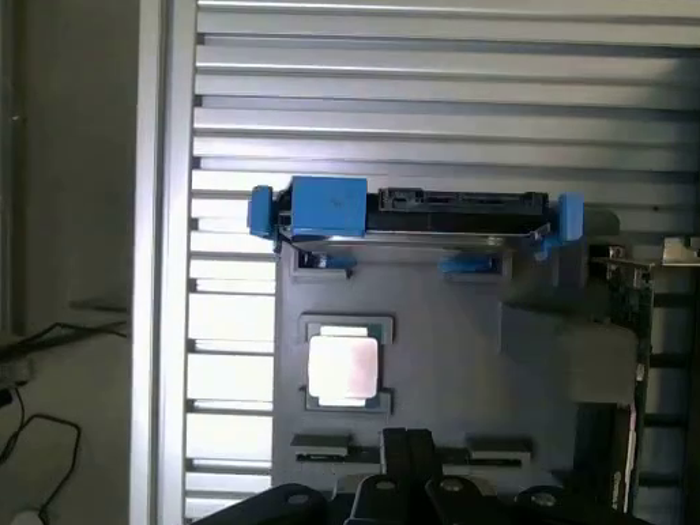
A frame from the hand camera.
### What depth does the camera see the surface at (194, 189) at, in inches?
Approx. 14.0 in

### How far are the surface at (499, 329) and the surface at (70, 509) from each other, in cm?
Approx. 125.1 cm

